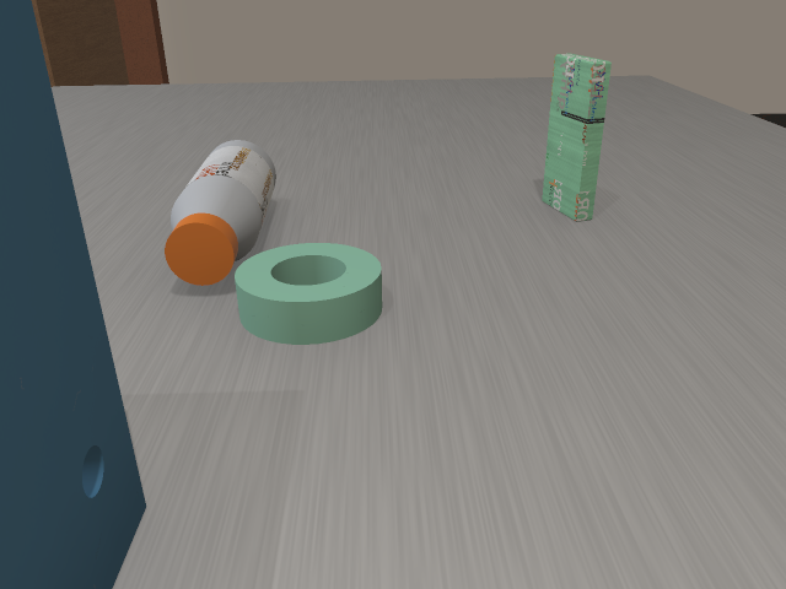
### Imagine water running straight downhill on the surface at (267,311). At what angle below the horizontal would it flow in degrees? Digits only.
90

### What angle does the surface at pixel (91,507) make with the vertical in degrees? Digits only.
0

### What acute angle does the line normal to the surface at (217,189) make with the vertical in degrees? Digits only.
22

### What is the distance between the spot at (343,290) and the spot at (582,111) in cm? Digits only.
18.7

